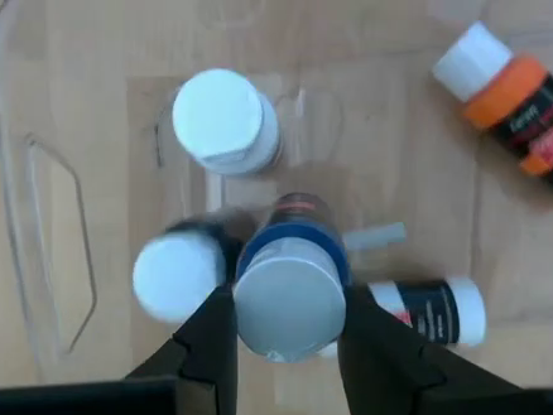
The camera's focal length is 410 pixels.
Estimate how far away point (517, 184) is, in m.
0.20
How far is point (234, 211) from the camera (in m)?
0.22
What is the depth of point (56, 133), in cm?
23.1
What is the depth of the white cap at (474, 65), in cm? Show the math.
True span ≈ 2.3 cm
Opposite edges: (453, 44), (490, 81)
Span in the image = √((490 - 453)² + (81 - 44)²) = 52 px
Distance from the camera = focal length × true span / span in the image = 410 × 2.3 / 52 = 18.1 cm
